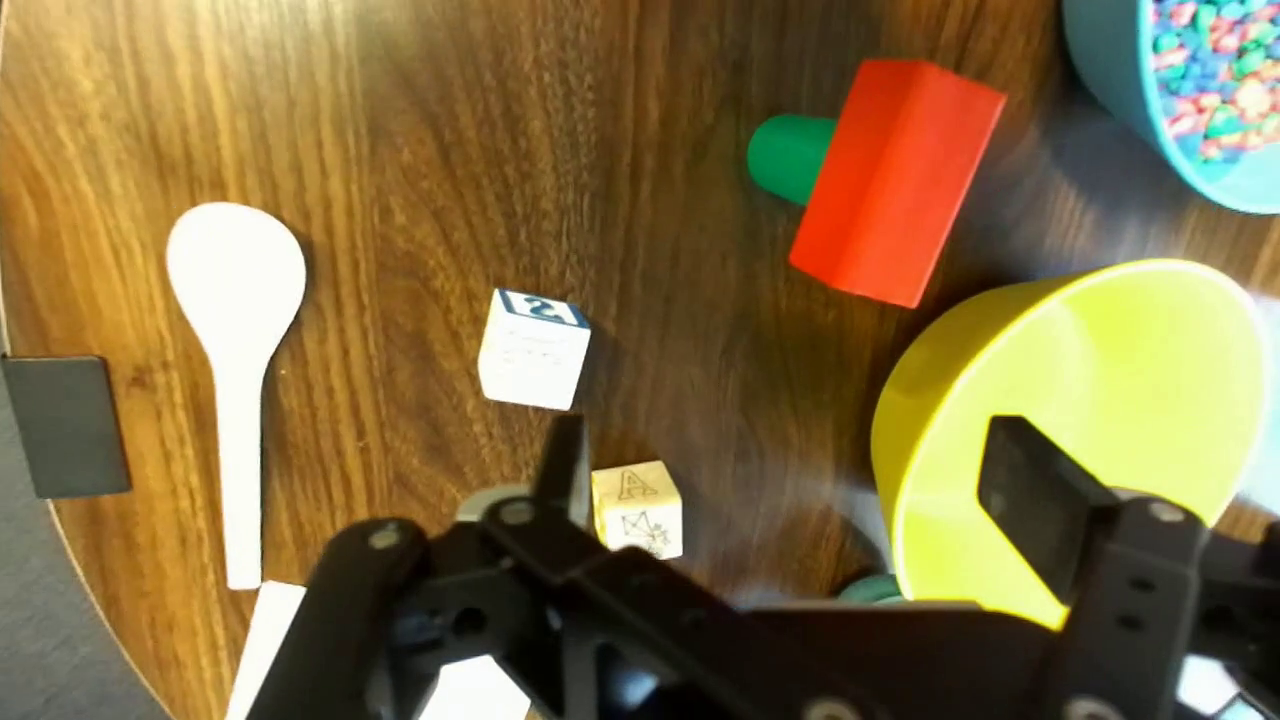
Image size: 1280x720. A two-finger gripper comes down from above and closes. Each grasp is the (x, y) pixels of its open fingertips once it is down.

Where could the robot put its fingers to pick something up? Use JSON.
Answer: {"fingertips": [[830, 303], [940, 53]]}

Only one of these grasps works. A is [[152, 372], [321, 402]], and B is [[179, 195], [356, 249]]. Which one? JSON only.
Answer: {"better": "A", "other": "slips"}

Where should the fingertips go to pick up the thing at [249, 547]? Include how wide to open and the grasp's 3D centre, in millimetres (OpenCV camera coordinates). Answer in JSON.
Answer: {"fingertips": [[179, 389], [300, 405]], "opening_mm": 37, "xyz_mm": [-138, 12, 250]}

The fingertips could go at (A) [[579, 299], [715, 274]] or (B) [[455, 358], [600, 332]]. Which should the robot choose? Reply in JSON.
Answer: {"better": "B", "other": "finger_hits_object"}

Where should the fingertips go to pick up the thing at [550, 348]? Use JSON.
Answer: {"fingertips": [[453, 325], [595, 350]]}

